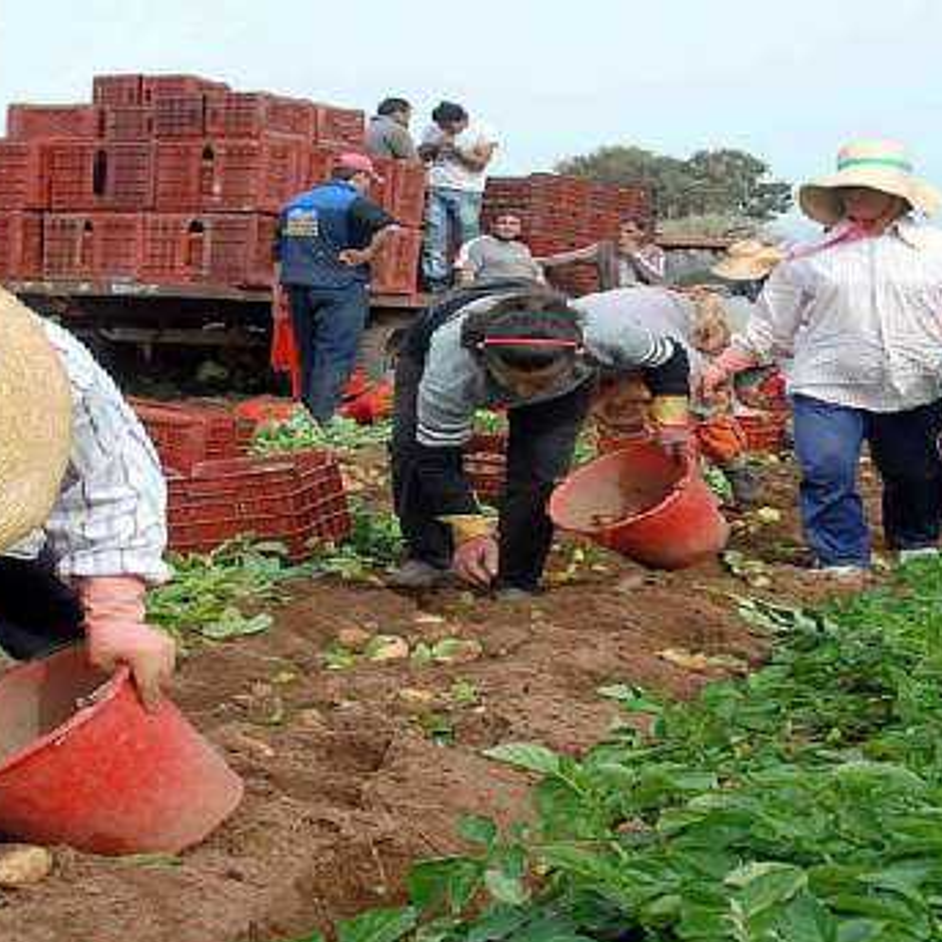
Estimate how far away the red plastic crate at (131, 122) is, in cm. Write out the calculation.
Endpoints: (101, 122), (153, 122)
True size ≈ 34.8 cm
Size in pixels = 153 - 101 = 52 px
Focal length ≈ 1820 px
Depth = focal length · true size / size in pixels = 1820 · 34.8 / 52 = 1218.0 cm
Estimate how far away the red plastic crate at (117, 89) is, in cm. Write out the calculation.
Endpoints: (90, 89), (143, 89)
True size ≈ 36.0 cm
Size in pixels = 143 - 90 = 53 px
Depth = focal length · true size / size in pixels = 1820 · 36.0 / 53 = 1236.2 cm
